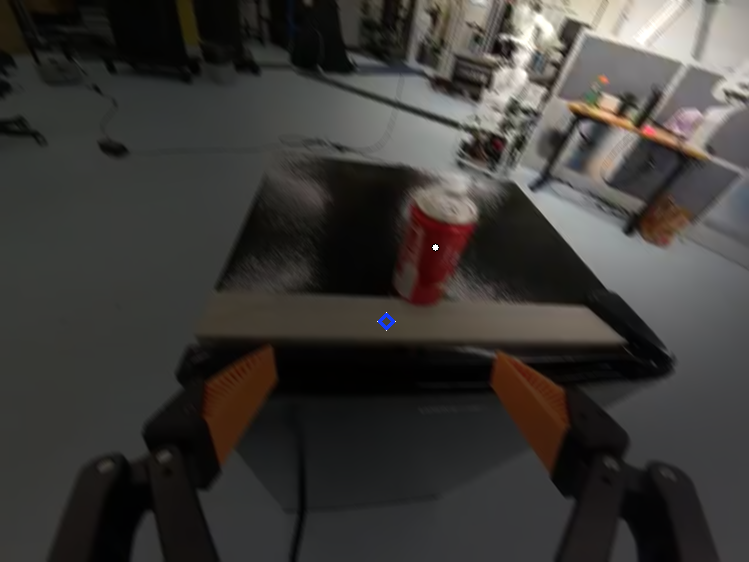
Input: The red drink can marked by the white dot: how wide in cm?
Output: approx. 5.2 cm
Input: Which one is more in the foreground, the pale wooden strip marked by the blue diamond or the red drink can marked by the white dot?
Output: the red drink can
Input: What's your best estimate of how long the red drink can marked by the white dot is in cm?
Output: approx. 11.0 cm
